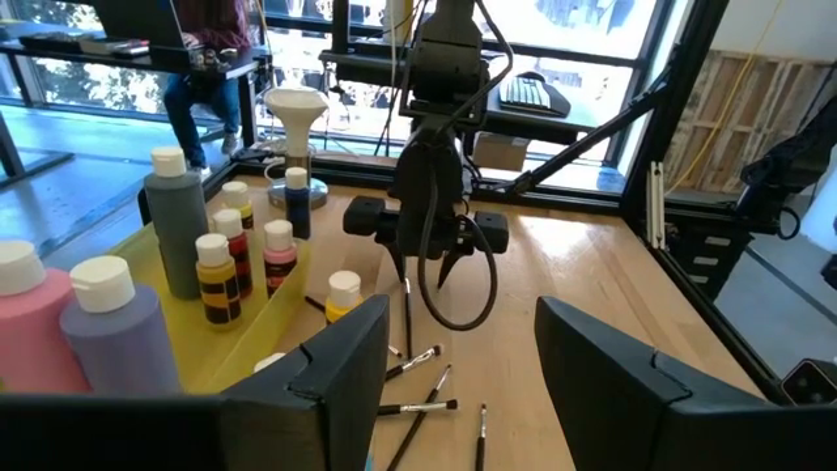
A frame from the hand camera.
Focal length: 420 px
**Question:** If a scanner read this picture from top to bottom, which of the grey bottle @ column 173, row 183 or the purple bottle @ column 111, row 319 would get scanned last?
A. the purple bottle
B. the grey bottle
**Answer:** A.

**Question:** Pulling a blind down over this picture from the top, which disappears first: the grey bottle @ column 173, row 183 or the purple bottle @ column 111, row 319?
A. the grey bottle
B. the purple bottle
**Answer:** A.

**Question:** If the camera's view of one object were obstructed by the other after lining them up, which would be doing the obstructing, the purple bottle @ column 111, row 319 or the grey bottle @ column 173, row 183?
A. the purple bottle
B. the grey bottle
**Answer:** A.

**Question:** With view-space z negative in front of the camera, would the grey bottle @ column 173, row 183 or the purple bottle @ column 111, row 319 have a z of smaller magnitude? Choose the grey bottle @ column 173, row 183 or the purple bottle @ column 111, row 319.
A. the purple bottle
B. the grey bottle
**Answer:** A.

